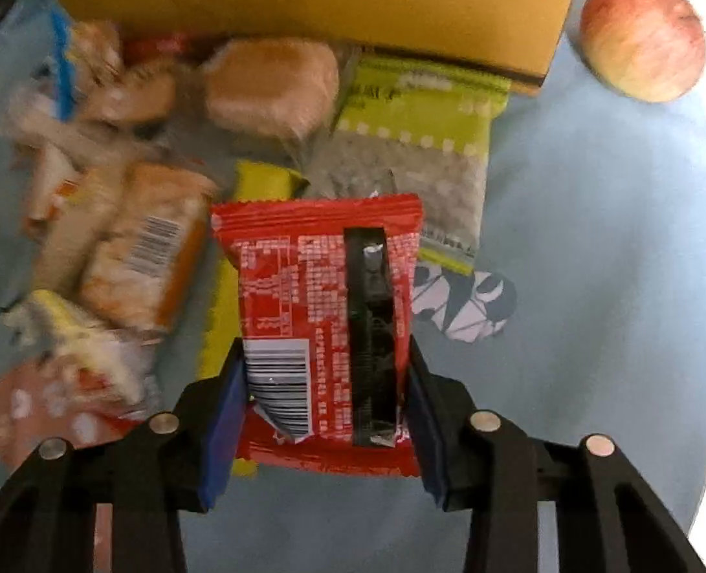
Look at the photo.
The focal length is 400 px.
The camera depth at the spot at pixel <347, 508> is 0.151 m.
From the camera's viewpoint, the farther of the spot at pixel <353, 277> and the spot at pixel <411, 535> is the spot at pixel <411, 535>.
Of the spot at pixel <517, 436> and the spot at pixel <283, 157>, the more distant from the viewpoint is the spot at pixel <283, 157>.
A straight line from the spot at pixel <347, 508> to the spot at pixel <324, 288> would be 0.108 m long.
The camera is separated from the spot at pixel <390, 539> by 0.145 m.
The spot at pixel <324, 288> is at a depth of 0.100 m.
